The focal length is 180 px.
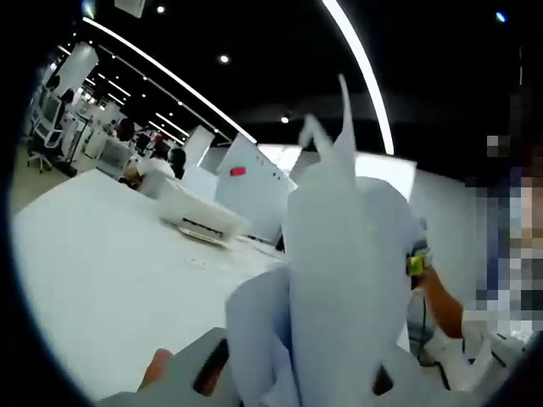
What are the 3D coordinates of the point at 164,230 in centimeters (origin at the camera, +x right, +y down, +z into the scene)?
(-41.7, 8.8, 49.9)

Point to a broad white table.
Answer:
[101,279]

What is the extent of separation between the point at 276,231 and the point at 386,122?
1841 mm

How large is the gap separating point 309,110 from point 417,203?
2321mm

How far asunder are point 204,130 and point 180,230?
5.85 m

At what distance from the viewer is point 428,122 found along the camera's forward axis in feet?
5.44

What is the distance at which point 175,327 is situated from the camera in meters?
0.17

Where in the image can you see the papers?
(340, 279)

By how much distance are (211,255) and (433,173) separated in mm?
3062

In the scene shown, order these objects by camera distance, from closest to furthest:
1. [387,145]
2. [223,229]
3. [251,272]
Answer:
[251,272], [223,229], [387,145]

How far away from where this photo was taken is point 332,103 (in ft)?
7.86

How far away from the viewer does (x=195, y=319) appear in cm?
21.8

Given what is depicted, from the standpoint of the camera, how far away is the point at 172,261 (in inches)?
13.90

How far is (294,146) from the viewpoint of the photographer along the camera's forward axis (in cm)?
409.8

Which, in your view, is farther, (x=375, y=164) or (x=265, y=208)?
(x=375, y=164)

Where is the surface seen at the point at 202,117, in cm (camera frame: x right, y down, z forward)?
(-261.3, -268.3, 461.1)

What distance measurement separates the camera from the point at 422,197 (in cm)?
209.1

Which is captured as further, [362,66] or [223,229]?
[362,66]

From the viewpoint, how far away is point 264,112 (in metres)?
3.35
